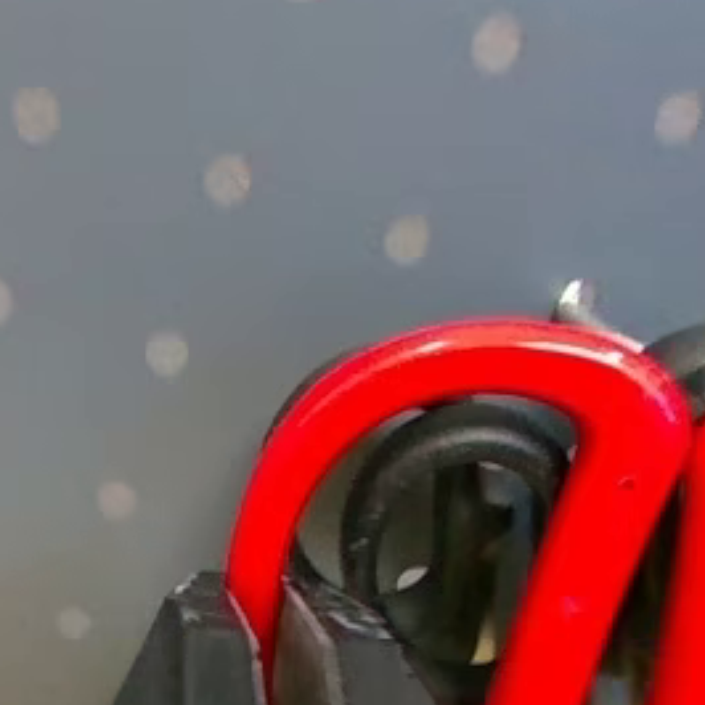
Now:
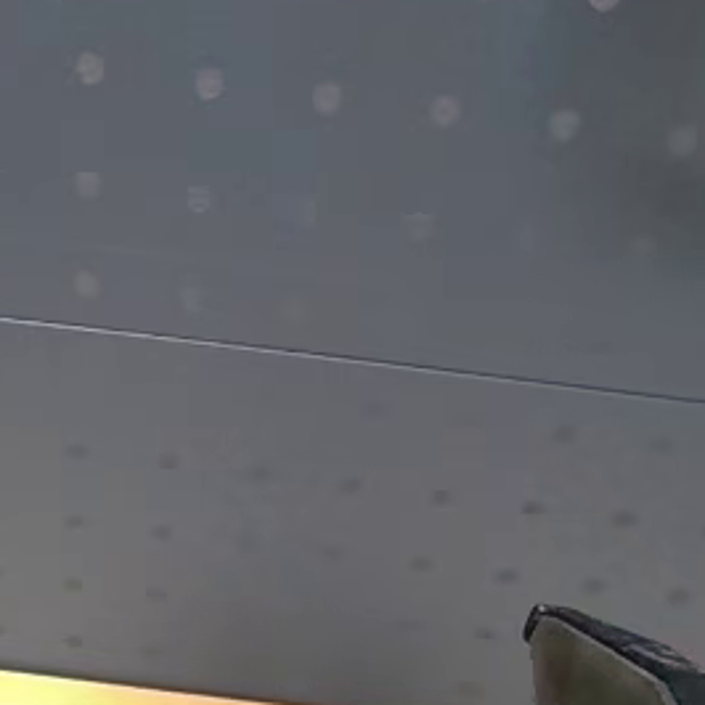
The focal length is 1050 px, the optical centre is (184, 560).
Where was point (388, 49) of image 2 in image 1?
out of view
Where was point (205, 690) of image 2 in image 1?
out of view
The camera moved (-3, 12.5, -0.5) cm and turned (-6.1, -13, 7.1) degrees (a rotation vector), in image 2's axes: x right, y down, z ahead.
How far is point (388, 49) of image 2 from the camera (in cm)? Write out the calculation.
Same point in image 1: out of view, so can't triangulate
Depth ≈ 20.4 cm
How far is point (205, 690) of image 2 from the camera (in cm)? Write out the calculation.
Same point in image 1: out of view, so can't triangulate
Depth ≈ 32.7 cm
